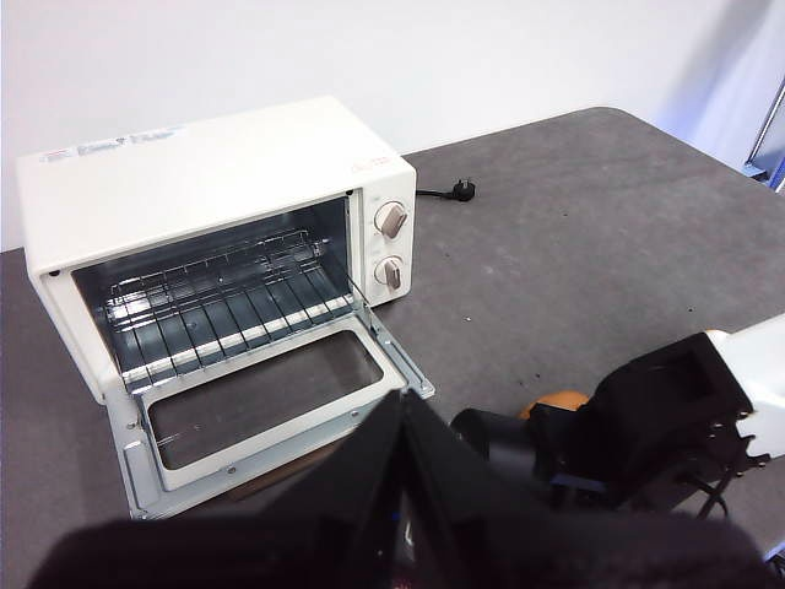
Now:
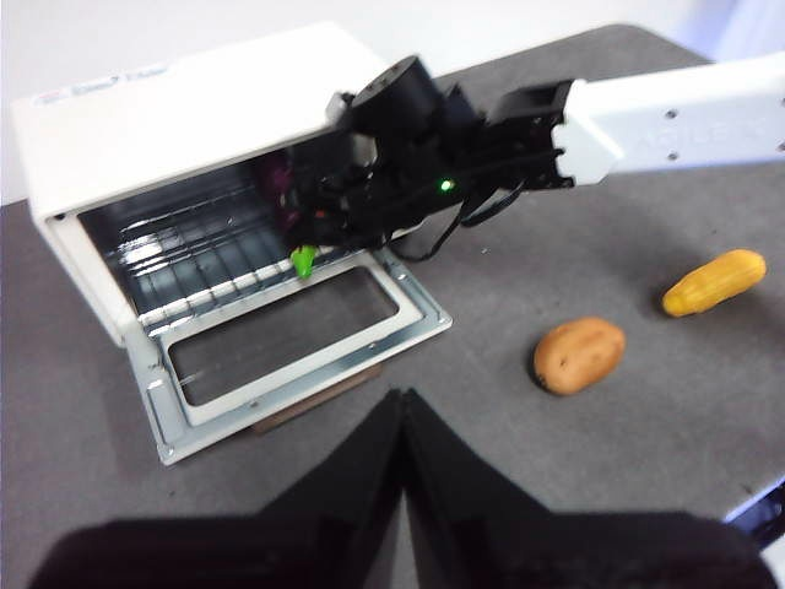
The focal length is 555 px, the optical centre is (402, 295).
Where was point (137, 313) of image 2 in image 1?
[121, 370]
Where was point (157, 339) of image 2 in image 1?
[138, 397]
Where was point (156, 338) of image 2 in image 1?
[137, 396]
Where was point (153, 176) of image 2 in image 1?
[149, 239]
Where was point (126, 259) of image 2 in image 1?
[114, 314]
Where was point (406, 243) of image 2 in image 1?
[393, 309]
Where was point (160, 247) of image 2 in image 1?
[148, 303]
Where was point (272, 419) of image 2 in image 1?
[249, 485]
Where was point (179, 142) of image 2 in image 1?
[177, 207]
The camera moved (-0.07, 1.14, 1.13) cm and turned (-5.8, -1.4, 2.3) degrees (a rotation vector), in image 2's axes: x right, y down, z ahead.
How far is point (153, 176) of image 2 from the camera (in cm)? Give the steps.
In image 1: (149, 239)
Lens distortion: small
Without the rotation = (149, 239) rotated by (5.8, 1.4, -2.3) degrees = (159, 192)
Shift in y = 192 - 176 = 16 px
Pixels from centre = 192 - 295 = -103 px
Depth = (focal length × move down - pixels from centre × move ahead) / shift = (555 × 1.14 - (-103) × 1.13) / 16 = (632.7 - (-116.39)) / 16 = 749.09 / 16 = 46.8 cm
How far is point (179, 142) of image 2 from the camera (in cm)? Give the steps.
In image 1: (177, 207)
Lens distortion: small
Without the rotation = (177, 207) rotated by (5.8, 1.4, -2.3) degrees = (184, 158)
Shift in y = 158 - 142 = 16 px
Pixels from centre = 158 - 295 = -137 px
Depth = (focal length × move down - pixels from centre × move ahead) / shift = (555 × 1.14 - (-137) × 1.13) / 16 = (632.7 - (-154.81)) / 16 = 787.51 / 16 = 49.2 cm
